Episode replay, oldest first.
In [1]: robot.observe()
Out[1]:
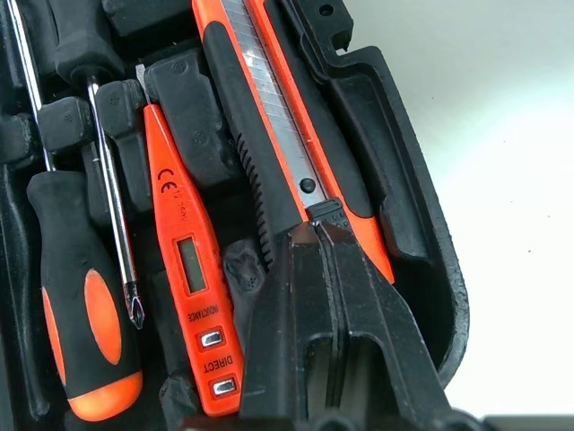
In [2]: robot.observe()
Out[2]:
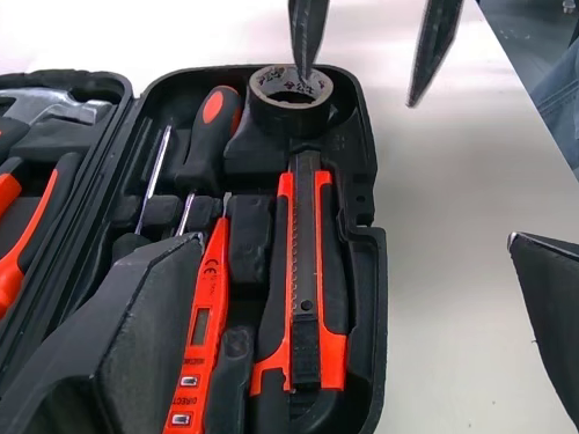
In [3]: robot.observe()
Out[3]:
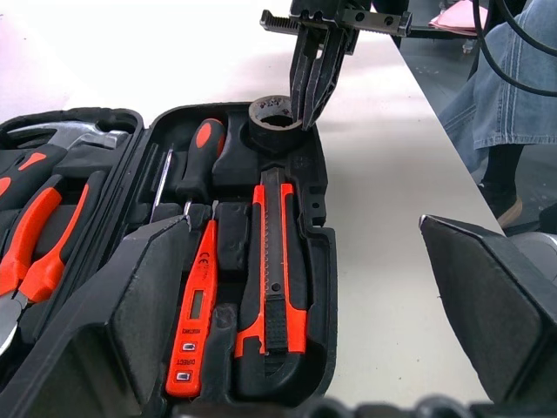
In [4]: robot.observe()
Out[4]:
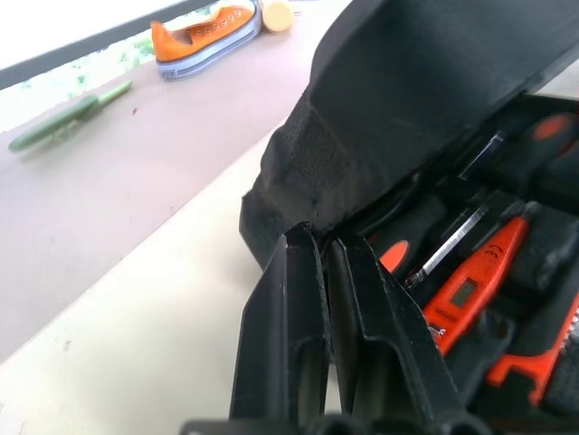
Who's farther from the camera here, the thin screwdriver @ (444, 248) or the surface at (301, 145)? The thin screwdriver @ (444, 248) is more distant.
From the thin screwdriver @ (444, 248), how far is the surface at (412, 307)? I'd say 9.2 cm.
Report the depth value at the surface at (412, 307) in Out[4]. Around 6.8 cm.
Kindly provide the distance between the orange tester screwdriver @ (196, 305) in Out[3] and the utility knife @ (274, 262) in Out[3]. Around 5.0 cm, point to point.
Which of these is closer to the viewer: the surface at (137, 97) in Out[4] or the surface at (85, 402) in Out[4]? The surface at (85, 402) in Out[4] is in front.
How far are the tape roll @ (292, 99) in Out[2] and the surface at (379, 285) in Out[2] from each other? 13.8 cm
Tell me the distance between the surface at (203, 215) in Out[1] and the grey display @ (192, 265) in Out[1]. It comes to 1.6 cm.
